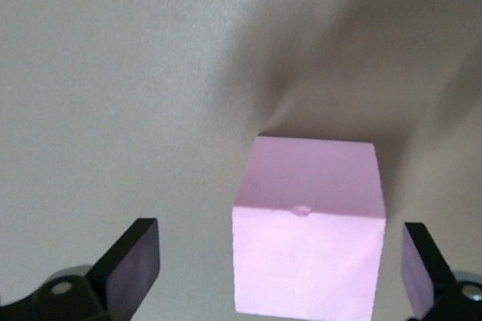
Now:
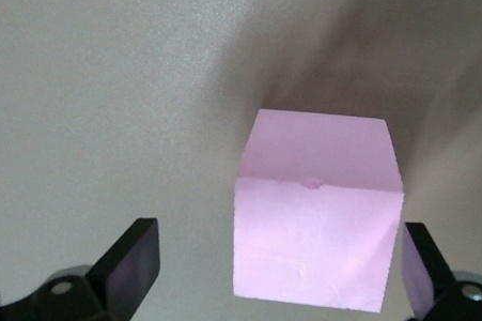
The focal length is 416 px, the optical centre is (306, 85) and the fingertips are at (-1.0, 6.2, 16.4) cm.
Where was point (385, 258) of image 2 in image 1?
[371, 277]
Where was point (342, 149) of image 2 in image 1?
[331, 175]
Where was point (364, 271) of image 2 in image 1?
[353, 289]
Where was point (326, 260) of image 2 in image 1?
[318, 279]
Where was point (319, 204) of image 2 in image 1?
[309, 229]
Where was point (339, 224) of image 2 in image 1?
[328, 247]
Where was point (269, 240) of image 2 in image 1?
[266, 262]
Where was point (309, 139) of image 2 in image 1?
[301, 166]
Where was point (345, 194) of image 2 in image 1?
[333, 220]
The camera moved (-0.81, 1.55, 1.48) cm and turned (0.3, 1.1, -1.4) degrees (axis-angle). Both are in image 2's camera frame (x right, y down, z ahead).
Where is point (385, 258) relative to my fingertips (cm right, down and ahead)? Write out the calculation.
In image 1: (371, 277)
Lens distortion: small
Corrected for the turn = (371, 277) rotated by (-0.3, -1.1, 1.4) degrees = (358, 281)
Disparity in x = 358 − 385 = -27 px
Pixels from centre = 358 − 306 = 52 px
Depth = (focal length × move right − pixels from centre × move ahead) ÷ disparity = (416 × (-0.81) − 52 × 1.48) ÷ (-27) = (-336.96 − 76.96) ÷ (-27) = -413.92 ÷ (-27) = 15.3 cm
Right of the camera = (x − centre x) × depth ÷ focal length = (385 − 306) × 15.3 ÷ 416 = 2.9 cm
Down from the camera = (y − centre y) × depth ÷ focal length = (258 − 85) × 15.3 ÷ 416 = 6.4 cm
Offset = (right, down, depth) − fingertips = (2.9, 6.4, 15.3) − (-1.0, 6.2, 16.4) = (3.9, 0.2, -1.1) cm
Between the fingers? maybe
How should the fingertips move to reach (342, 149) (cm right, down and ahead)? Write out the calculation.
In image 1: (331, 175)
Lens distortion: small
Corrected for the turn = (331, 175) rotated by (-0.3, -1.1, 1.4) degrees = (321, 178)
Disparity in y = 178 − 149 = 29 px
Pixels from centre = 178 − 85 = 93 px
Depth = (focal length × move down − pixels from centre × move ahead) ÷ disparity = (416 × 1.55 − 93 × 1.48) ÷ 29 = (644.8 − 137.64) ÷ 29 = 507.16 ÷ 29 = 17.5 cm
Right of the camera = (x − centre x) × depth ÷ focal length = (342 − 306) × 17.5 ÷ 416 = 1.5 cm
Down from the camera = (y − centre y) × depth ÷ focal length = (149 − 85) × 17.5 ÷ 416 = 2.7 cm
Offset = (right, down, depth) − fingertips = (1.5, 2.7, 17.5) − (-1.0, 6.2, 16.4) = (2.5, -3.5, 1.1) cm
Between the fingers? no
